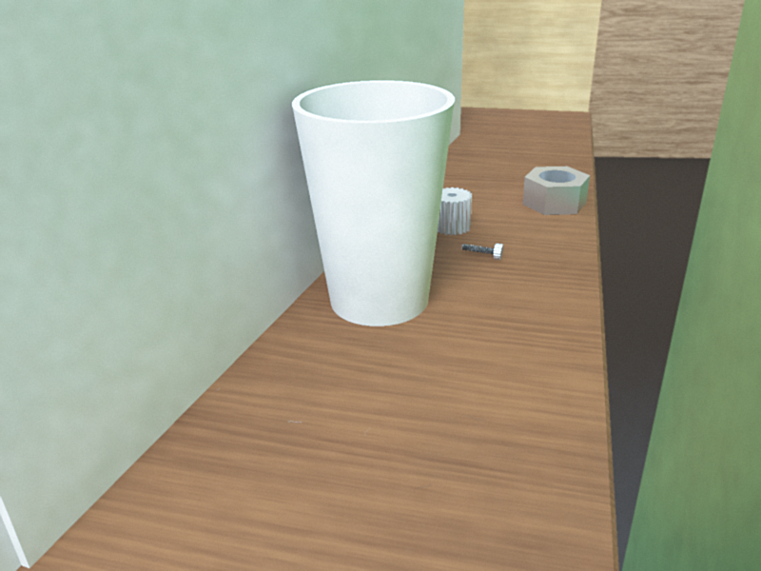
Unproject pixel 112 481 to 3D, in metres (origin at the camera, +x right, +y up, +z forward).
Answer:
(-0.101, -0.074, 0.261)

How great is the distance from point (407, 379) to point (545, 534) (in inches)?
3.89

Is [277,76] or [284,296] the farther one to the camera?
[284,296]

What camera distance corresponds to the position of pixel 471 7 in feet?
3.146

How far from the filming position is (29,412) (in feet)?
0.717

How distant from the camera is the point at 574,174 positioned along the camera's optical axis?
47.7cm

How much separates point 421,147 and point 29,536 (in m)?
0.210

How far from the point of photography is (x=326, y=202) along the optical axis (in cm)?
32.2

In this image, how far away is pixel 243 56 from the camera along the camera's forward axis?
0.294 meters

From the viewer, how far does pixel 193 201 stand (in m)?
0.279

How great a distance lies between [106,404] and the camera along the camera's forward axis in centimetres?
25.1

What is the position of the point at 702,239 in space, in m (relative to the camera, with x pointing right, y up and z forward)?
(0.320, 0.046, 0.689)

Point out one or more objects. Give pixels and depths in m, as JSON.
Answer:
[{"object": "nut", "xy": [556, 193], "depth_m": 0.460}, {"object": "bolt", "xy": [490, 250], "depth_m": 0.412}]

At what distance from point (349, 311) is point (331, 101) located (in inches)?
4.19

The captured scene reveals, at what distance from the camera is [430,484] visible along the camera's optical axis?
0.844ft

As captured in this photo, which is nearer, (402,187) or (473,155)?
(402,187)

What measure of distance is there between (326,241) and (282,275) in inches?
1.44

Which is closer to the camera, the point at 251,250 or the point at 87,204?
the point at 87,204
